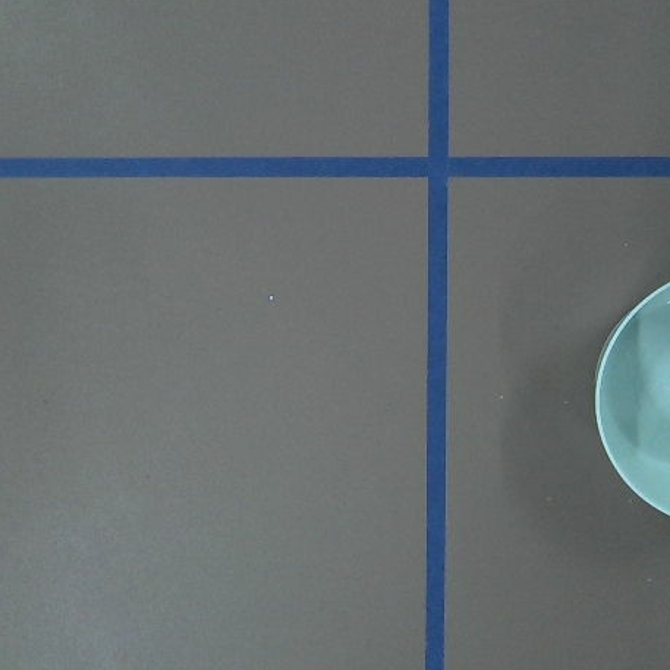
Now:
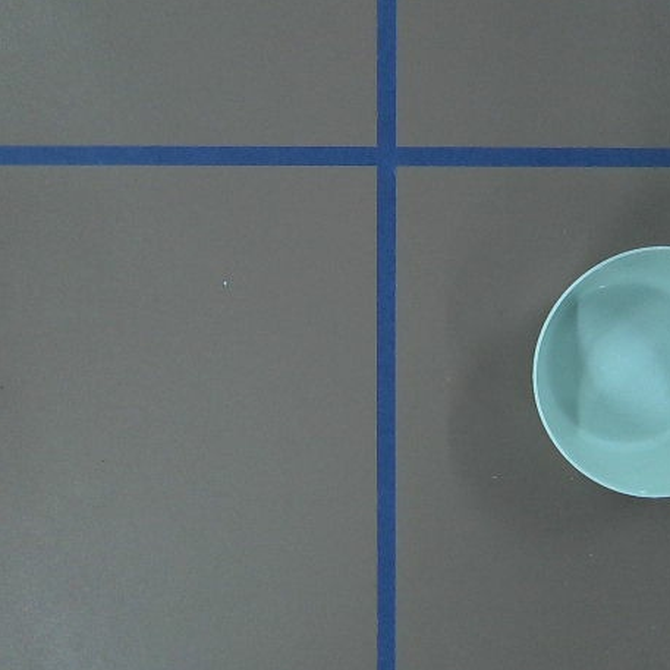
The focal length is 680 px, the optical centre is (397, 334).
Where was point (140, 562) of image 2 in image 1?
[184, 578]
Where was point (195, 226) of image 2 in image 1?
[241, 238]
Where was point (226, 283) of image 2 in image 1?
[272, 297]
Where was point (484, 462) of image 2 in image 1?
[537, 484]
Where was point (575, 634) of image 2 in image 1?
[630, 662]
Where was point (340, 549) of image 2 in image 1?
[387, 570]
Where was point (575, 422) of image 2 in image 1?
[634, 444]
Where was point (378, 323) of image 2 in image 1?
[429, 339]
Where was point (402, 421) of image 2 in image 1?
[452, 440]
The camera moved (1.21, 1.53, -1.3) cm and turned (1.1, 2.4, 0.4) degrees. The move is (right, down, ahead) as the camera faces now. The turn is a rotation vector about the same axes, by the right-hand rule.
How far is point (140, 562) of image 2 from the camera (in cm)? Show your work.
Match in image 1: (184, 578)
Lens distortion: small
With the camera's turn undone = (184, 578) rotated by (-1.1, -2.4, -0.4) degrees = (152, 598)
Shift in y = 598 − 562 = 36 px
Pixels from centre = 598 − 334 = 264 px
Depth = (focal length × move down − pixels from centre × move ahead) / shift = (680 × 1.53 − 264 × (-1.3)) / 36 = (1040.4 − (-343.2)) / 36 = 1383.6 / 36 = 38.4 cm
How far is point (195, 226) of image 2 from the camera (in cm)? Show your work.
Match in image 1: (241, 238)
Lens distortion: small
With the camera's turn undone = (241, 238) rotated by (-1.1, -2.4, -0.4) degrees = (211, 252)
Shift in y = 252 − 226 = 26 px
Pixels from centre = 252 − 334 = -82 px
Depth = (focal length × move down − pixels from centre × move ahead) / shift = (680 × 1.53 − (-82) × (-1.3)) / 26 = (1040.4 − 106.6) / 26 = 933.8 / 26 = 35.9 cm
